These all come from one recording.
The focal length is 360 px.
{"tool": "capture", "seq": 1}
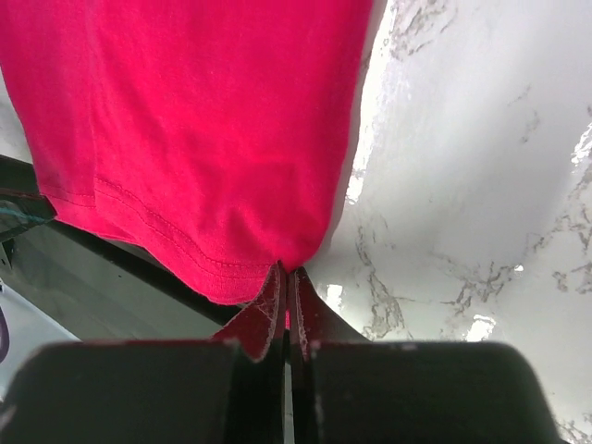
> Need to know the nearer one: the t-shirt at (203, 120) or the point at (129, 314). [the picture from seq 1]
the t-shirt at (203, 120)
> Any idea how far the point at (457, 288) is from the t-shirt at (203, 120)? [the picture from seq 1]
about 4.2 inches
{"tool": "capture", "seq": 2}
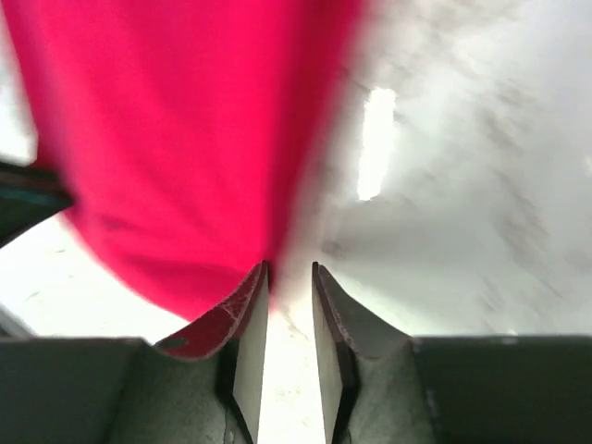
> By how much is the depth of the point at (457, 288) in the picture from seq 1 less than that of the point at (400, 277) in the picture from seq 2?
1.0 inches
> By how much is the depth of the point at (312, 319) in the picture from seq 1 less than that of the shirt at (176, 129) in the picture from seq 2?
3.5 inches
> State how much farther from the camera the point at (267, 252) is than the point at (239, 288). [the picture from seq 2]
about 2.3 inches
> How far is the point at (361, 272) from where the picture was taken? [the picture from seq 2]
about 6.0 inches
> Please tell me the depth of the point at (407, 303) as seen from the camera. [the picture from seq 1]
about 5.1 inches
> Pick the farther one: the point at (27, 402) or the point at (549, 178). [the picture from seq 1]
the point at (549, 178)
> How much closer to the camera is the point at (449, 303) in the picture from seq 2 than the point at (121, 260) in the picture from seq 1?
3.8 inches
